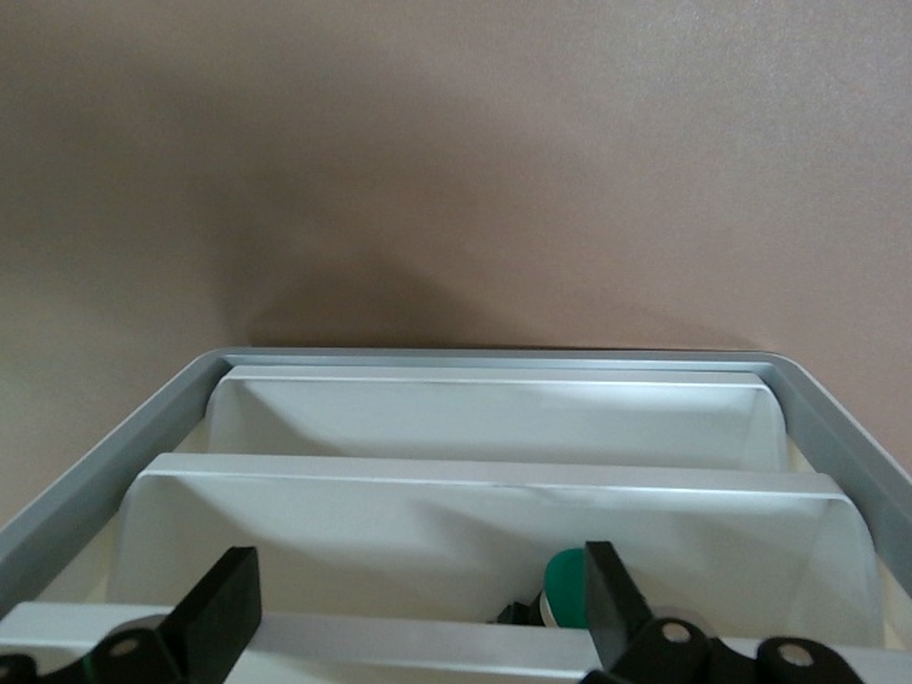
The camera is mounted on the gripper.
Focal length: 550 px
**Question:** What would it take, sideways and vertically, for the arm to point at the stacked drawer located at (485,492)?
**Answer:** 1.9 cm right / 1.1 cm up.

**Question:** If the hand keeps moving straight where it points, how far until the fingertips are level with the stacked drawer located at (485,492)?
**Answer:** 2.6 cm.

